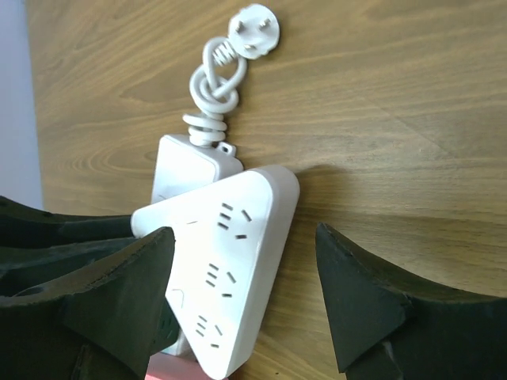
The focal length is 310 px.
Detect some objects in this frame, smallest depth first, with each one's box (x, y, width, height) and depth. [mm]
1. white power strip: [132, 165, 167, 215], 178 mm
2. white power strip: [151, 4, 129, 355], 246 mm

